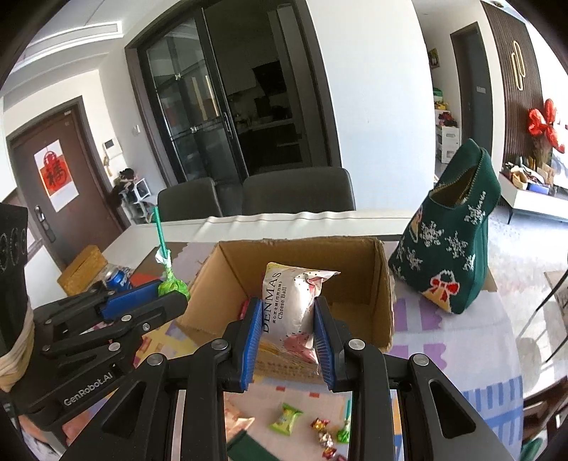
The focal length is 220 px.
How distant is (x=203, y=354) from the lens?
6.9 centimetres

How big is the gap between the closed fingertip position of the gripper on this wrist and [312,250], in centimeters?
15.9

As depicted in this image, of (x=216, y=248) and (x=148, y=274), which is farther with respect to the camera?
(x=148, y=274)

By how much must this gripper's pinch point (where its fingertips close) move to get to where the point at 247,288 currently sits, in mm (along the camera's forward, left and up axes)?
(243, 69, -40)

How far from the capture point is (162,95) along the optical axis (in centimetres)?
130.6

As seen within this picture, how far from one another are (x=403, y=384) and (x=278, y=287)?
0.078 m

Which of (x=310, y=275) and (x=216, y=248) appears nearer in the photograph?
(x=310, y=275)

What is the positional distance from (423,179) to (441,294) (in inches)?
45.45

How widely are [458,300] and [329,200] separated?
45.7cm

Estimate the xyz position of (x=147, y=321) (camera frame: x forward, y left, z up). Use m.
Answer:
(0.107, 0.085, -0.047)

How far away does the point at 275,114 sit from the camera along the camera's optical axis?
10.042 ft

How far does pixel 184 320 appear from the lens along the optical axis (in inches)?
8.96

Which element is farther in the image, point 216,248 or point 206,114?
point 206,114

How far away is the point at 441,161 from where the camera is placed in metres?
2.525

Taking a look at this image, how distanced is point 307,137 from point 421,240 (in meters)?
1.363

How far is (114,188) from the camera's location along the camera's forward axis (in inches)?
64.68

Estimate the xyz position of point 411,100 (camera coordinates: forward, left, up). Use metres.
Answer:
(0.854, -0.676, 0.781)

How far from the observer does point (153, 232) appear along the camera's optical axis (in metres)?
0.811

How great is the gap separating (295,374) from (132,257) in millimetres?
750

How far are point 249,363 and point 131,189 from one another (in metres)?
2.249

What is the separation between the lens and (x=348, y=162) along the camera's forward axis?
121.6cm

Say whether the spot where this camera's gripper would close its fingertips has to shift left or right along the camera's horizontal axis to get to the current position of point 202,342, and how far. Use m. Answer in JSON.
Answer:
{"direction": "left", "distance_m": 0.100}

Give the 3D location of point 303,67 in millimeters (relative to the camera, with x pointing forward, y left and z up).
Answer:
(1023, -100, 1091)

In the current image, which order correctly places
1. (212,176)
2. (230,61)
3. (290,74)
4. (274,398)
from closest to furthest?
(274,398) < (290,74) < (212,176) < (230,61)

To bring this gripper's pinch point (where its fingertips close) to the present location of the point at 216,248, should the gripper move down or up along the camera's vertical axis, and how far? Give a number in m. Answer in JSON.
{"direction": "up", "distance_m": 0.030}

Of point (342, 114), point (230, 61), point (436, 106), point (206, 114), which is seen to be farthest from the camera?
point (230, 61)

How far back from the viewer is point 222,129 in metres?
1.422
